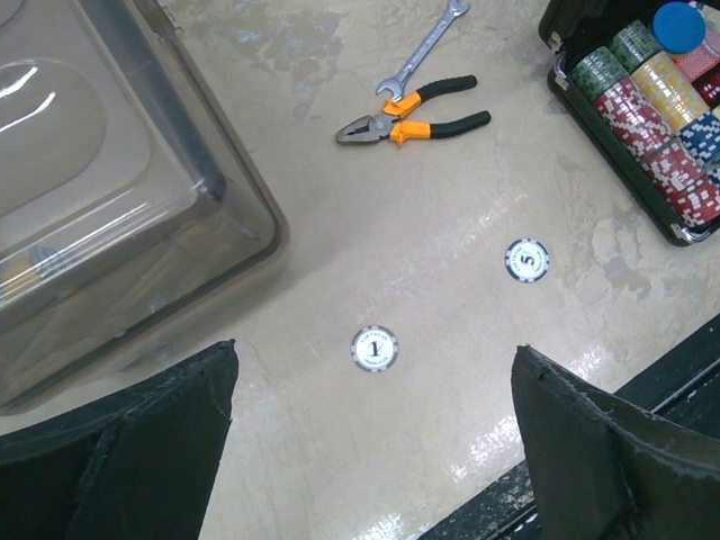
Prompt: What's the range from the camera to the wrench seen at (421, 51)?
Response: 45.7 centimeters

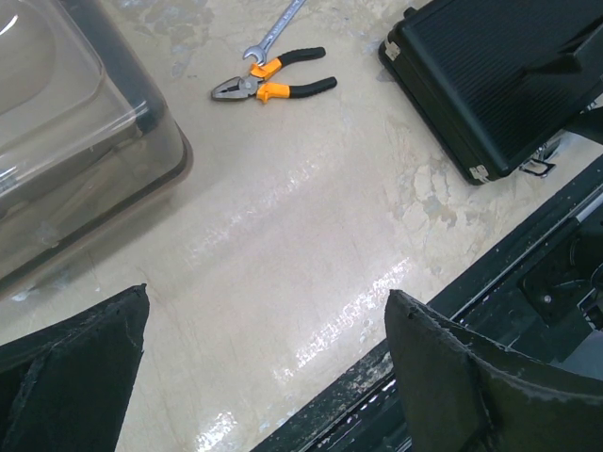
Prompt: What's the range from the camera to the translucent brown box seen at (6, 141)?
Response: 19.5 centimeters

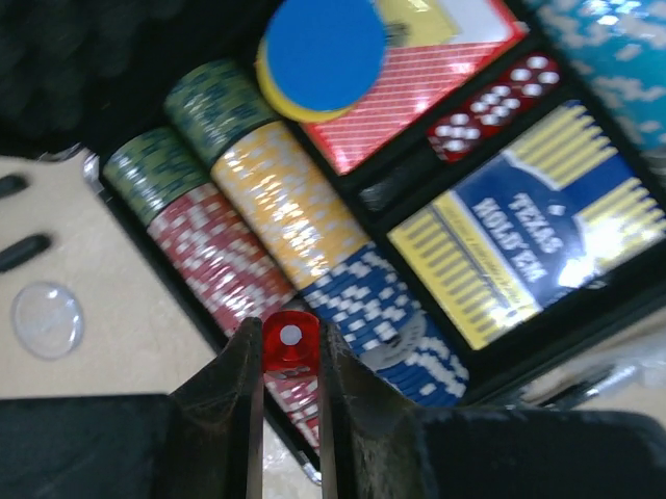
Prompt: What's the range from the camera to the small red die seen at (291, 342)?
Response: 12.1 centimeters

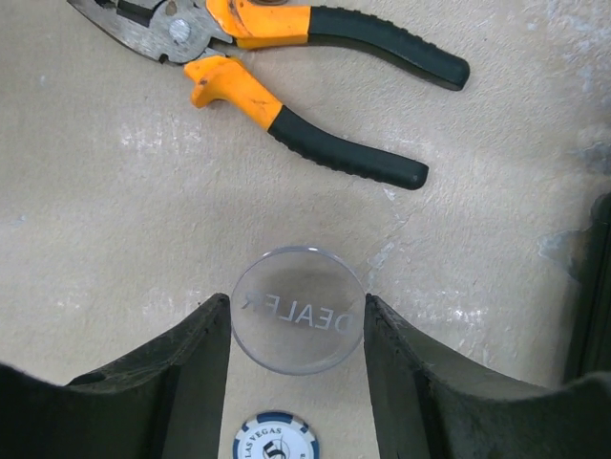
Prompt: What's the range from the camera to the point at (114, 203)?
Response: 17.0 centimeters

